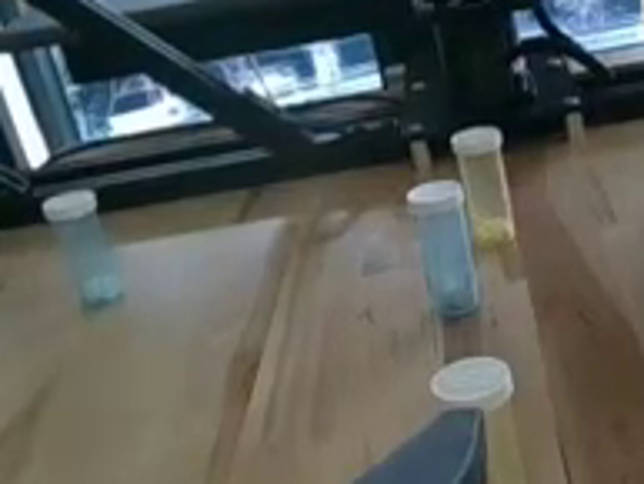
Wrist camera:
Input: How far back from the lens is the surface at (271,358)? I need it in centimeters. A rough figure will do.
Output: 53
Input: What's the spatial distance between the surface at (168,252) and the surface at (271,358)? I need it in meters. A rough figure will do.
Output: 0.18
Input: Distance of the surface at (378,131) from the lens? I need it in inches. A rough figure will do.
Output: 30
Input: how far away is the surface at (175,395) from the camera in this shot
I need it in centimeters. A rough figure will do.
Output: 53
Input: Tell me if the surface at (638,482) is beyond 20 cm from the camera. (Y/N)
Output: Y.
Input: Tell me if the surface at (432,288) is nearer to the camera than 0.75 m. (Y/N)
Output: Y.
